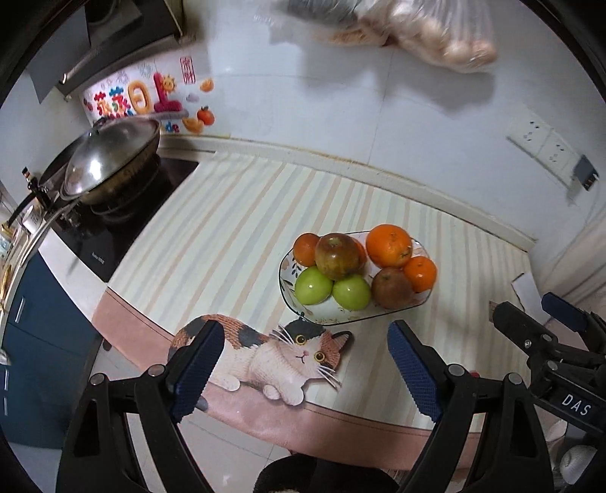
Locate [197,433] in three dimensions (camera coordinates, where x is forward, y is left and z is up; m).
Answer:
(0.785, 0.509, -0.841)

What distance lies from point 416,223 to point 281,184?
0.317m

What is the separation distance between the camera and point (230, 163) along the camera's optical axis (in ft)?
1.834

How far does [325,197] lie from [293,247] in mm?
187

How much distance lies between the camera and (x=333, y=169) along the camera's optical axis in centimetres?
52.9

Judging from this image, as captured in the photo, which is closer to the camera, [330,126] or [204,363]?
[204,363]

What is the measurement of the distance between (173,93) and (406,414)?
889 millimetres

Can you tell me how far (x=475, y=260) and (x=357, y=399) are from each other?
0.394m

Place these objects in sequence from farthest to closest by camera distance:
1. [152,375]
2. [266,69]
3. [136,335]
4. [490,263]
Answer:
1. [490,263]
2. [266,69]
3. [136,335]
4. [152,375]

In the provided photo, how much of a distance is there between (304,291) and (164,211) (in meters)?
0.393

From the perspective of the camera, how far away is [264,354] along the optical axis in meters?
0.328

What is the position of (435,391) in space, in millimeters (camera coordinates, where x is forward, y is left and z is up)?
(62, -46, -47)

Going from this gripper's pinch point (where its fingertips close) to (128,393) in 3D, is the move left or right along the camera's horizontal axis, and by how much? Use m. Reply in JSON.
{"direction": "left", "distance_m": 0.064}

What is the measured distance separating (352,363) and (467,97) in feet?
1.662

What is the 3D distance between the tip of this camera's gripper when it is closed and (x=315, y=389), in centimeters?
23.4

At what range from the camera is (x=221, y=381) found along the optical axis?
30.1cm

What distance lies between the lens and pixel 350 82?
13.54 inches

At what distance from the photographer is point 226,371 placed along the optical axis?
0.310 meters

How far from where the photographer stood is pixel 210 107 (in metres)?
0.479

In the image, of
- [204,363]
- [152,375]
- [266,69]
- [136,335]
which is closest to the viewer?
[152,375]

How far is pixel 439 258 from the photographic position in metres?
0.425

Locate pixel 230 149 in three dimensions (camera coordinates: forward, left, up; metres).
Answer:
(0.574, 0.206, 0.298)

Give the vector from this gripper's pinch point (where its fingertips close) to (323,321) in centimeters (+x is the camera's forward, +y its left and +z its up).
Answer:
(20.3, -2.8, -6.0)

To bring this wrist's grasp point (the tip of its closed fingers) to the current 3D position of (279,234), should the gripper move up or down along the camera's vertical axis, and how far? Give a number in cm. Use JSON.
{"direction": "up", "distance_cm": 7.9}

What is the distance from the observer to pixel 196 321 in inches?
13.71

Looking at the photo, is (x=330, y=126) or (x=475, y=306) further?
(x=330, y=126)

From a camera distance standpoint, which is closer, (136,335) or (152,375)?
(152,375)
